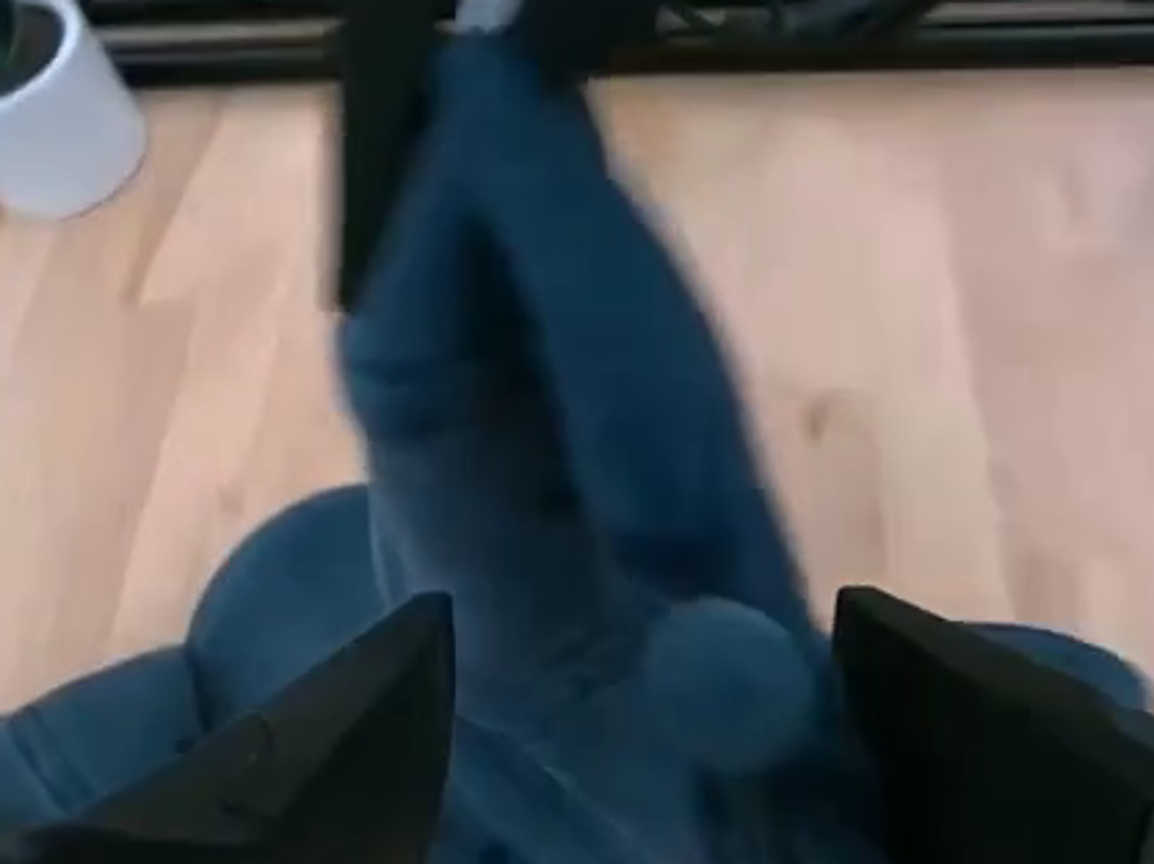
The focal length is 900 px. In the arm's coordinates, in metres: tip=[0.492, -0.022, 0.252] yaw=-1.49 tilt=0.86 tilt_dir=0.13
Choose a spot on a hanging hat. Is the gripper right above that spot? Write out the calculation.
Hanging hat: at (545, 484)
Going straight down, the gripper lands at: (633, 620)
Offset right in the picture ~ -0.011 m
Offset up in the picture ~ 0.016 m
Picture right, in the arm's axes = (cos(yaw), sin(yaw)) = (cos(-1.49), sin(-1.49)) = (0.081, -0.997)
Picture up, in the arm's axes = (-sin(yaw), cos(yaw)) = (0.997, 0.081)
Move = offset right * picture right + offset up * picture up = -0.011 * (0.081, -0.997) + 0.016 * (0.997, 0.081) = (0.015, 0.012) m
New position = tip + move = (0.492, -0.022) + (0.015, 0.012) = (0.507, -0.010) m
Distance to move = sqrt(0.015**2 + 0.012**2) = 0.019 m
Lined up (within 0.02 m)? 0.019 < 0.02, so yes
